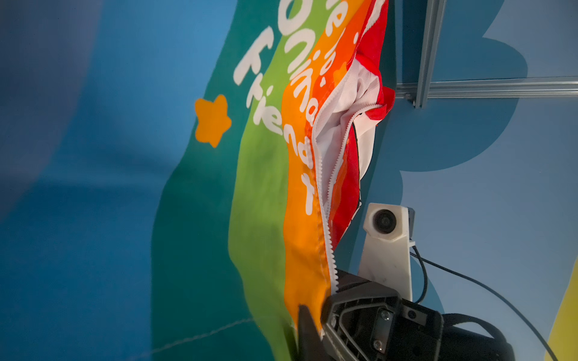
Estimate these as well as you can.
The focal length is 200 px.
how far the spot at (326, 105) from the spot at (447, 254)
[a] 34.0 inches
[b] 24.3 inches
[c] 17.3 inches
b
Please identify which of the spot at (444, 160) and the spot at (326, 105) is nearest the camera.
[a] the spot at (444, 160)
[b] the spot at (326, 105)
b
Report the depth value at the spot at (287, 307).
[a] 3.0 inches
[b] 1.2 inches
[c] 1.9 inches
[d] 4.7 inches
d
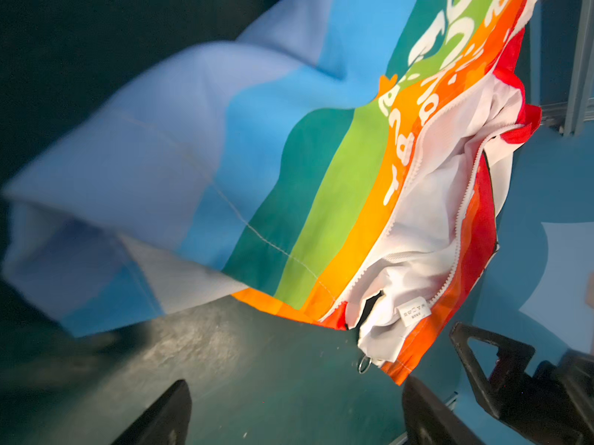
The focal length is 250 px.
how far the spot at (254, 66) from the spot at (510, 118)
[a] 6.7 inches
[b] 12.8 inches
b
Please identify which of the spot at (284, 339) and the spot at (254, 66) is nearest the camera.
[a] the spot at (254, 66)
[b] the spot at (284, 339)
a
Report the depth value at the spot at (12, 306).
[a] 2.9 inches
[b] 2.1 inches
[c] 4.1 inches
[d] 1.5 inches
a
